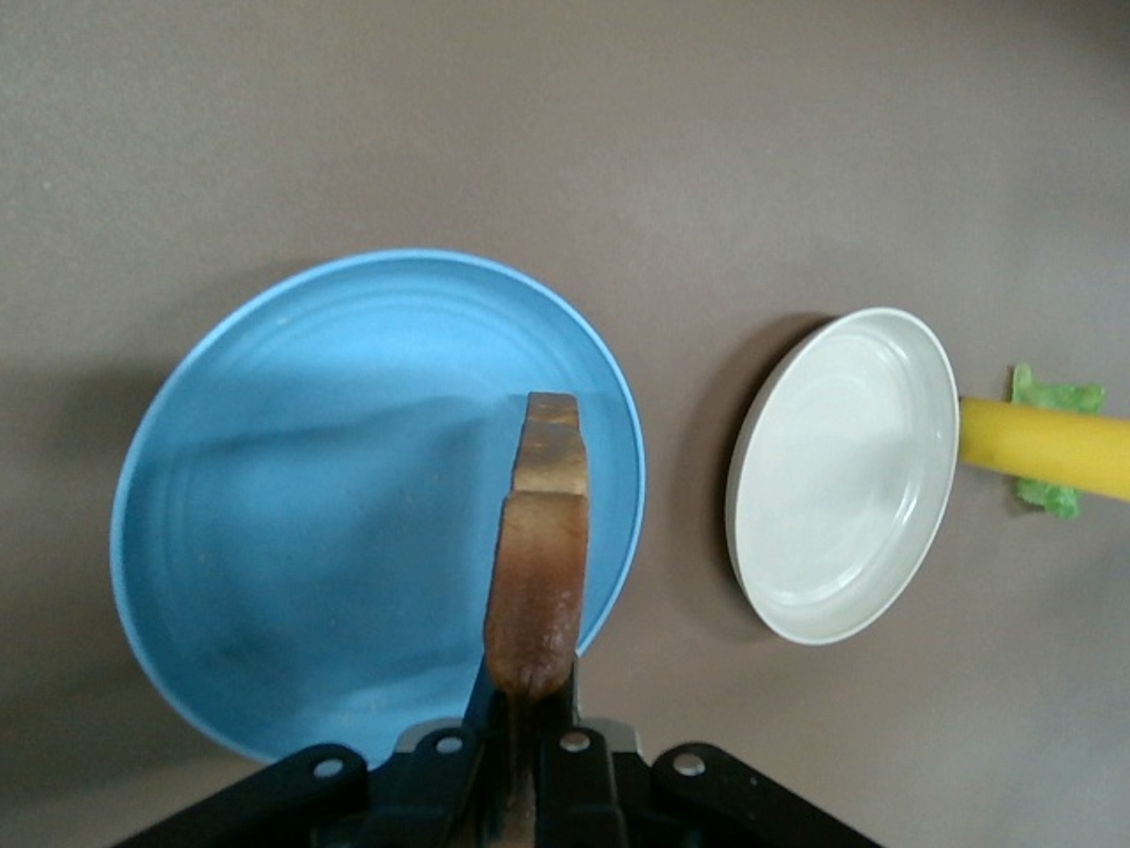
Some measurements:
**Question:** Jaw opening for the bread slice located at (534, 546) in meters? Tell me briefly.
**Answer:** Roughly 0.019m.

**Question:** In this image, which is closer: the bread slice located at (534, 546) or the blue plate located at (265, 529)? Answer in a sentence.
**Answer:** The closer one is the bread slice.

